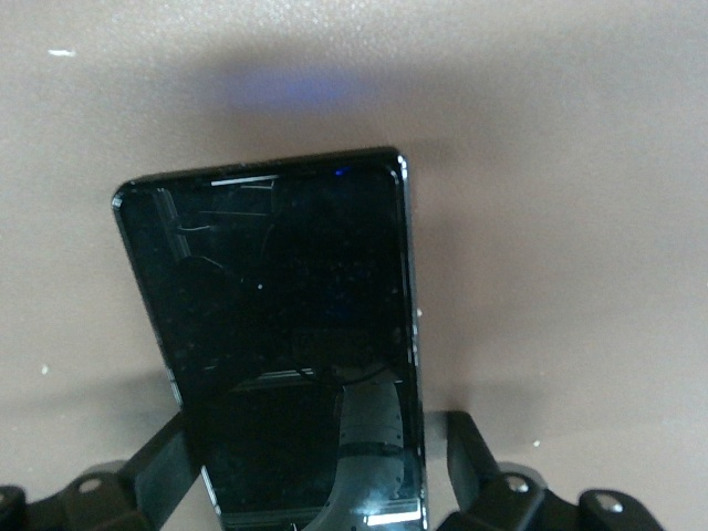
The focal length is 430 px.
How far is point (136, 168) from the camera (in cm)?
10.6
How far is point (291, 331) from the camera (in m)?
0.117
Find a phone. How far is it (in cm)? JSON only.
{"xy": [273, 266], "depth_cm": 11.0}
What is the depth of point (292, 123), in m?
0.103
